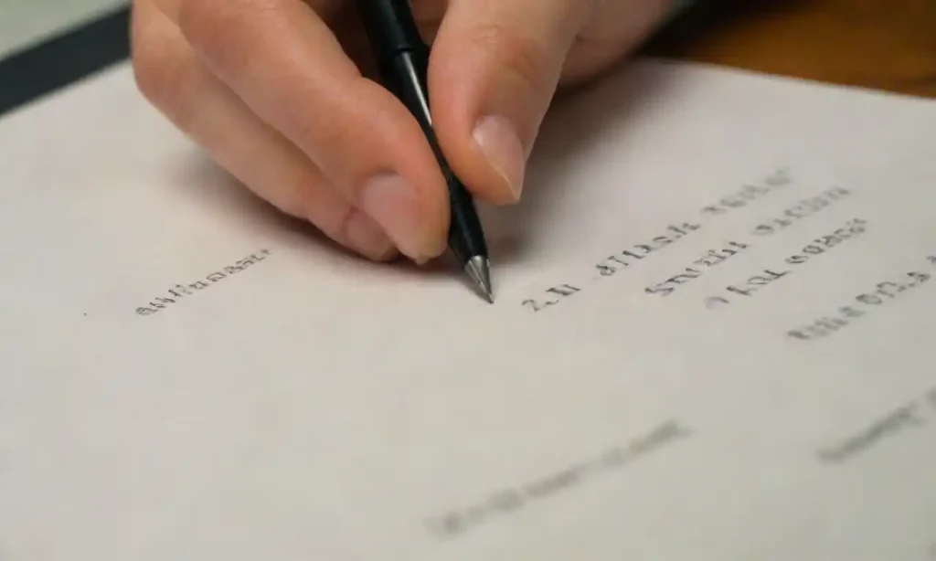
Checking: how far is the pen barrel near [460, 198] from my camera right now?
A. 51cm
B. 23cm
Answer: B
